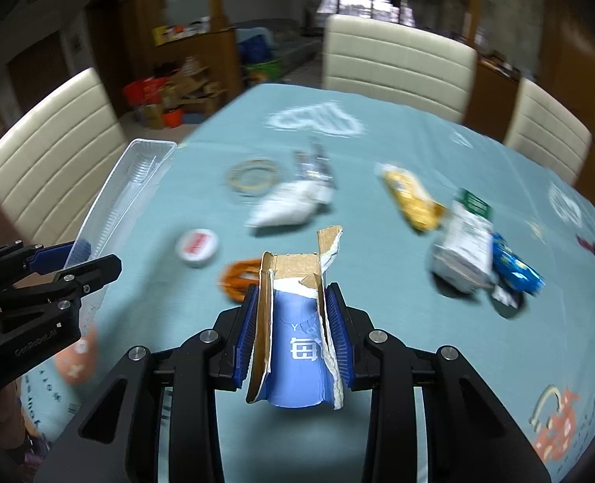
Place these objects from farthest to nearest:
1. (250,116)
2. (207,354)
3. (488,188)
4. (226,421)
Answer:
(250,116) > (488,188) > (226,421) > (207,354)

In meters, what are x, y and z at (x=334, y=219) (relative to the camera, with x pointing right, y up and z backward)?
(0.039, 0.023, -0.250)

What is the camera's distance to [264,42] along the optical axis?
1967mm

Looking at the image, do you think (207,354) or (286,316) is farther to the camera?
(286,316)

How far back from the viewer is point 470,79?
389mm

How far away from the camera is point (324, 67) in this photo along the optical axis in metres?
0.522

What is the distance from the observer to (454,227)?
0.191 m

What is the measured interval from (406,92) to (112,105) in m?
3.784

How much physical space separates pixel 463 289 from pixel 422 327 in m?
0.057

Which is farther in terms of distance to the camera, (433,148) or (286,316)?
(433,148)

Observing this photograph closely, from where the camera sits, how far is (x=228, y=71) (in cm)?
173.2

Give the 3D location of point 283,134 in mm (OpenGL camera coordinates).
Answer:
(-21, 168, -353)

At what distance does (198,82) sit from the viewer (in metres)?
1.711

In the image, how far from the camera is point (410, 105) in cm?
52.1

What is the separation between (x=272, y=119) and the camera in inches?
15.18

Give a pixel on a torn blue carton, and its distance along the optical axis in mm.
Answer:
[296, 335], 96 mm

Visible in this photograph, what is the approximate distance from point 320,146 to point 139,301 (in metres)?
0.306

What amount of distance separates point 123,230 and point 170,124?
2.402 meters
